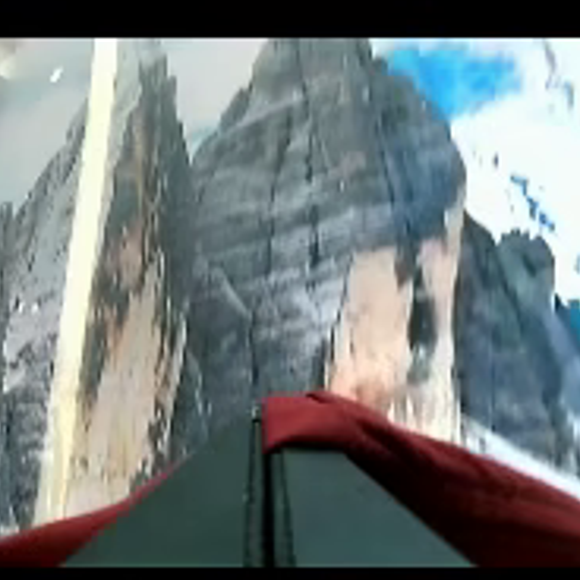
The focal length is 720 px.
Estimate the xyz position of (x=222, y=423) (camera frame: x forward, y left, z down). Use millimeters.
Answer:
(370, 35, 69)

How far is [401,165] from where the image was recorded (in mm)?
373

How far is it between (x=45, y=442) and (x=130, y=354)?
0.080 metres

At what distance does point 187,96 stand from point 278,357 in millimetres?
197

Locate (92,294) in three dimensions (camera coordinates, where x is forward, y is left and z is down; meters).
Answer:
(0.453, 0.125, 0.003)

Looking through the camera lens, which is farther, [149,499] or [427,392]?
[427,392]

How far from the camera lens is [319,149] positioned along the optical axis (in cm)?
40.2

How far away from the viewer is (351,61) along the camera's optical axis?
41.0cm

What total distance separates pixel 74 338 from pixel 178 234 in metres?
0.095

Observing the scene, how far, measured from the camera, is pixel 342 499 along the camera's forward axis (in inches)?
4.49

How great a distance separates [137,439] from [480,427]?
0.189 meters

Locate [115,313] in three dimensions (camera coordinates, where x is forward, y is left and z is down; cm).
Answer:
(43.7, 10.7, 1.4)

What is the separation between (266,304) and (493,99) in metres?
0.149

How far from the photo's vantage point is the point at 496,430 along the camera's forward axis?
30.4cm

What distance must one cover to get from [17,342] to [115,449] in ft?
0.412

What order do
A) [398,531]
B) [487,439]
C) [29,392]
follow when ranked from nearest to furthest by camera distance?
[398,531] < [487,439] < [29,392]

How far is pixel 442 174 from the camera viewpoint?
1.179 ft

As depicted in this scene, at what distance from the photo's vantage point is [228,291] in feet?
1.312

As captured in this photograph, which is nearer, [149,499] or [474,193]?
[149,499]

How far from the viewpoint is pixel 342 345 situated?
0.354 meters

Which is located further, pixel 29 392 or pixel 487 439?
pixel 29 392

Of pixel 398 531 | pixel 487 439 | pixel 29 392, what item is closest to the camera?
pixel 398 531

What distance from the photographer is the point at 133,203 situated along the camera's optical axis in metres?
0.463
